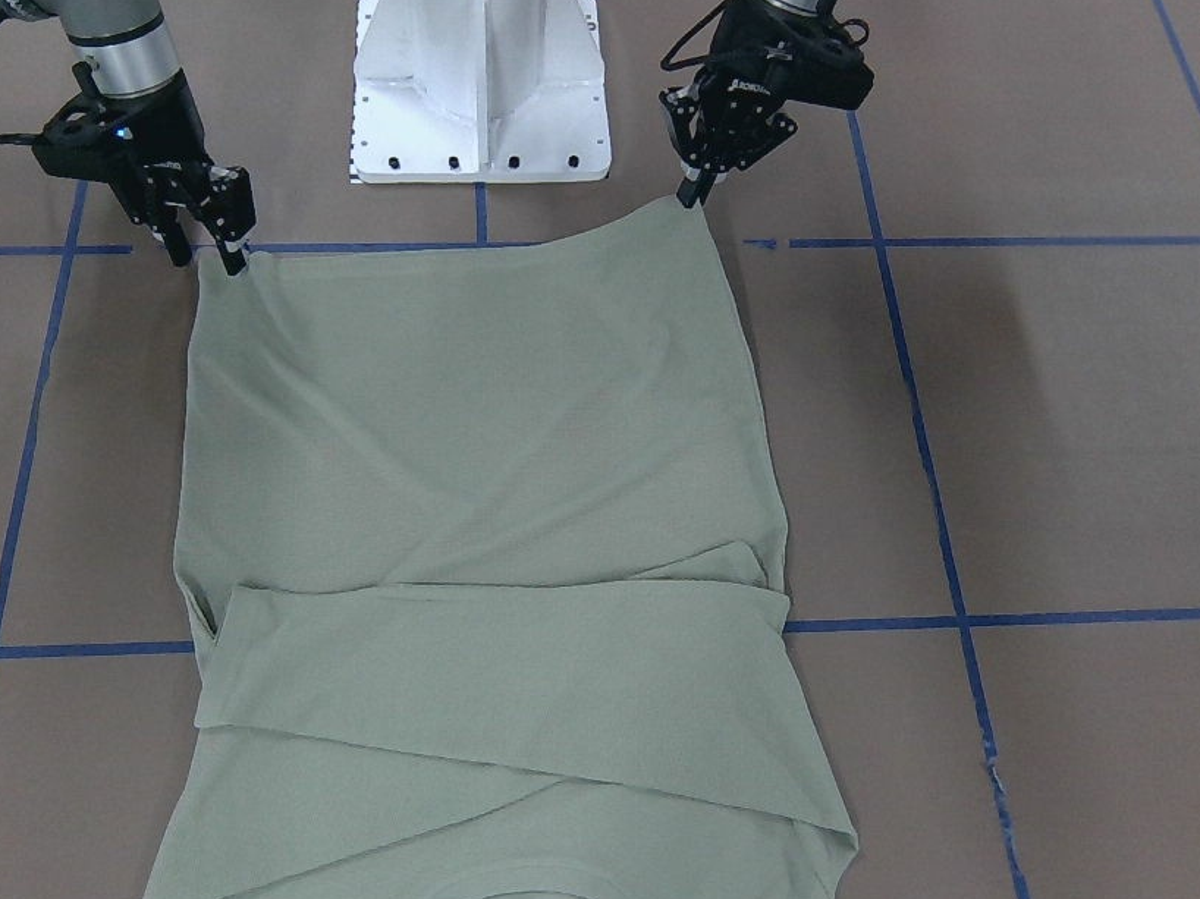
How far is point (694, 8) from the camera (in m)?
1.147
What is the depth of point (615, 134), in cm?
106.0
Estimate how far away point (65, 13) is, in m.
0.756
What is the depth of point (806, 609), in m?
0.853
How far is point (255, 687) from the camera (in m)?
0.775
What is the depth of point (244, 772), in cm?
77.0
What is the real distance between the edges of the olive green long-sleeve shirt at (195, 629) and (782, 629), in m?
0.470
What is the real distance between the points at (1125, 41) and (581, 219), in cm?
69.2
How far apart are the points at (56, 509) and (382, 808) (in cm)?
38.2
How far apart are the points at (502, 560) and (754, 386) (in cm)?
28.4
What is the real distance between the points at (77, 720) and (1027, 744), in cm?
75.3
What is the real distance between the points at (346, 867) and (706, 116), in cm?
65.1
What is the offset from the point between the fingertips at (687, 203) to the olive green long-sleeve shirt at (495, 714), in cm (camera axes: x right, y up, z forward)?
-16.4, -43.3, -9.7
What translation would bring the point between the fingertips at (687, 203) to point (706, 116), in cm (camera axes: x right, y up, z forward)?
0.6, 4.8, -7.4
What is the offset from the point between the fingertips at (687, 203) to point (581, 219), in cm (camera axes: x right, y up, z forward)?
-9.1, 1.9, 11.9
